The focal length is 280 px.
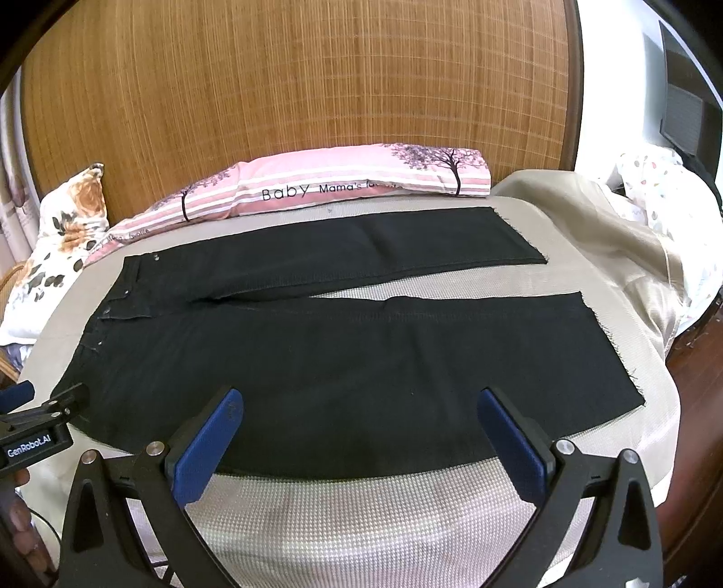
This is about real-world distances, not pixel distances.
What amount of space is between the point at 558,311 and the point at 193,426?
1.252 feet

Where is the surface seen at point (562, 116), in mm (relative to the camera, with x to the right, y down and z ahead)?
(550, -517, 465)

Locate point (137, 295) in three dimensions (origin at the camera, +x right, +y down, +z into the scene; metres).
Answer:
(-0.359, -0.019, 0.345)

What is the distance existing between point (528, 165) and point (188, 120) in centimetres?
91.8

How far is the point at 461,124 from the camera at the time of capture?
557 millimetres

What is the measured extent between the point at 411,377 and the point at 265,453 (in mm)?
145

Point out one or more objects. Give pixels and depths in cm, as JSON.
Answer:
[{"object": "long pink pillow", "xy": [326, 190], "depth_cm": 49.9}]

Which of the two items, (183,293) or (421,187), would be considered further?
(421,187)

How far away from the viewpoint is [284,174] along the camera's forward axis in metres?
0.483

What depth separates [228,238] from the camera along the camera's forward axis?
457mm

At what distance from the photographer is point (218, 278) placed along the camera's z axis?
352 mm

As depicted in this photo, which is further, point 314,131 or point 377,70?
point 314,131

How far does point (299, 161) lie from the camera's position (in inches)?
19.34

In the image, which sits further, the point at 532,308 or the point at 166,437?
the point at 532,308

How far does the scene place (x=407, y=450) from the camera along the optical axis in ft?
0.644

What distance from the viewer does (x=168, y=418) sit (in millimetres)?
214

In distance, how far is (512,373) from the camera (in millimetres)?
239

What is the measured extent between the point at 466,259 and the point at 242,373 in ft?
1.055
